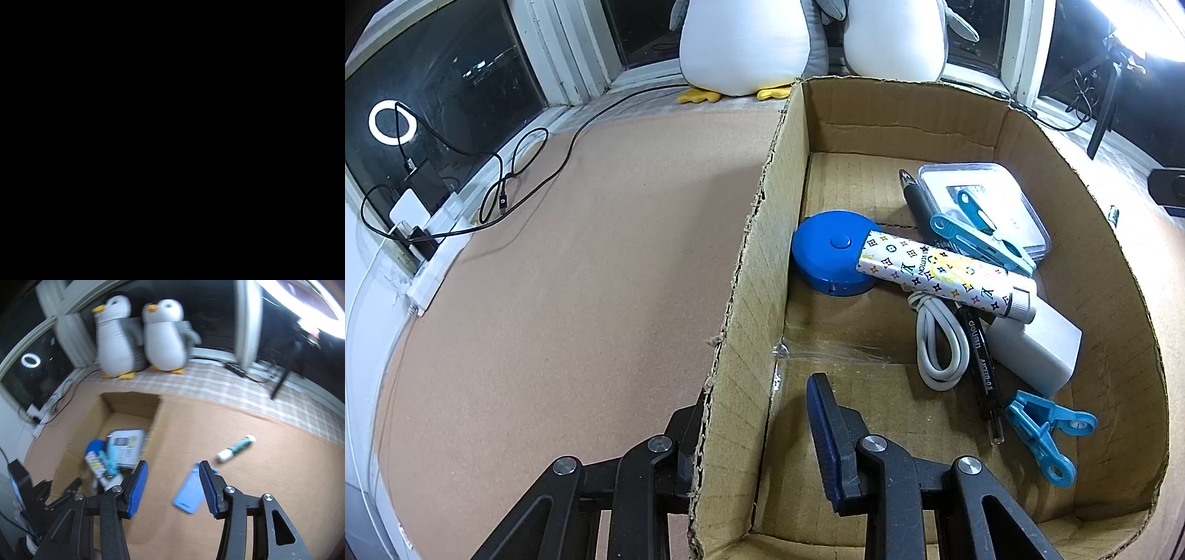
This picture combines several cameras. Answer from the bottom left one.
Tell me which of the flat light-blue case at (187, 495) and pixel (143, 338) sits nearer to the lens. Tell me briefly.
It looks like the flat light-blue case at (187, 495) is nearer.

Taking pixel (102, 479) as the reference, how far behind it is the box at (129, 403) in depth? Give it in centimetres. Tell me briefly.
That's about 7.2 centimeters.

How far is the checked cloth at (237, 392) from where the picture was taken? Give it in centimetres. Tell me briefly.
About 27.7 centimeters from the camera.

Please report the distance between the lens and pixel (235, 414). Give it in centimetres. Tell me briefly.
Its depth is about 24.6 centimeters.

